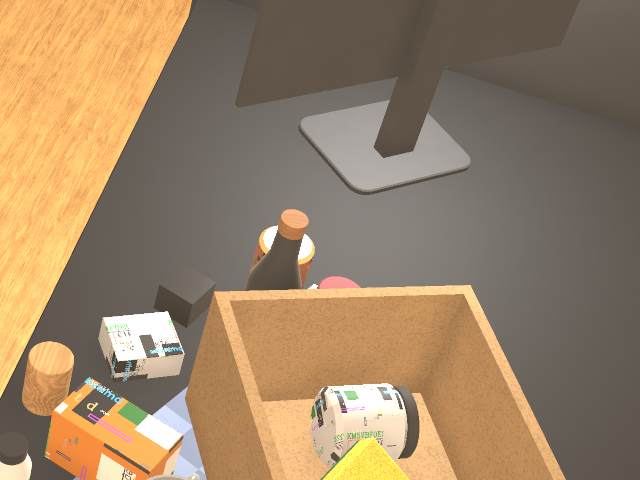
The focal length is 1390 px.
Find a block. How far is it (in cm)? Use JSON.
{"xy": [184, 295], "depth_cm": 161.9}
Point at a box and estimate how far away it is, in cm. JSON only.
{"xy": [140, 346], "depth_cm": 154.6}
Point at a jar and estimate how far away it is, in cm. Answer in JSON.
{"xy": [364, 420], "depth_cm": 148.2}
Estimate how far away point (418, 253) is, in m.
1.84
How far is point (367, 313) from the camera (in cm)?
151.8
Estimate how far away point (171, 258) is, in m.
1.72
